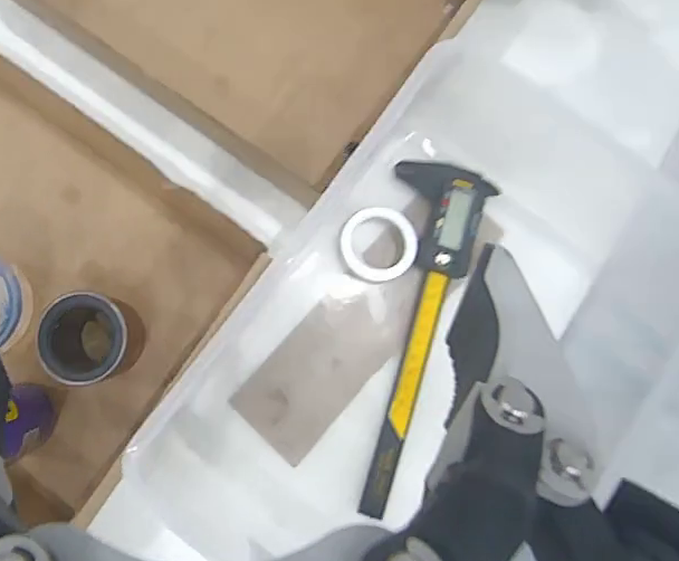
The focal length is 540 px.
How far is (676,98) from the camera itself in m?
0.443

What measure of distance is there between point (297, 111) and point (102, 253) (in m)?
0.172

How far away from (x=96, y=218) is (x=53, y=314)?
97 millimetres

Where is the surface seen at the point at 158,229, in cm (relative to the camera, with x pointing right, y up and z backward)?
(-12.2, 3.3, -35.1)

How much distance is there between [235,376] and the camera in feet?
1.162

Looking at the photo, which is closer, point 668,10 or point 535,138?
point 535,138

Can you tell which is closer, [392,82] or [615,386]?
[615,386]

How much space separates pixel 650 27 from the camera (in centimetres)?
44.6

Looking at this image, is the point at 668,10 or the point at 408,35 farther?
the point at 668,10

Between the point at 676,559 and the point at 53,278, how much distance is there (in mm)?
946

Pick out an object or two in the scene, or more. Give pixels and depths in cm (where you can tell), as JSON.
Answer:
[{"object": "dark hollow cylinder", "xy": [83, 339]}, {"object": "grey metal plate", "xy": [312, 388], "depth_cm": 36.4}, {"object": "yellow-and-black caliper", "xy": [419, 334], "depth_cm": 37.3}, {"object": "white ring", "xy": [379, 244]}]

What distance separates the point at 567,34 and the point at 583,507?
42.5cm

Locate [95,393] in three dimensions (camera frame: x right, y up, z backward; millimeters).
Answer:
(-157, -76, -334)

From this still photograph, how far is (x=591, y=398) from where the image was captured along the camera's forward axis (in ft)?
1.135

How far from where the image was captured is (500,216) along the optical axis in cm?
40.4

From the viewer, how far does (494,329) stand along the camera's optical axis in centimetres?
11.1

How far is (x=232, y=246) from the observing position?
350mm

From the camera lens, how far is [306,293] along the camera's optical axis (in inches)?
14.56
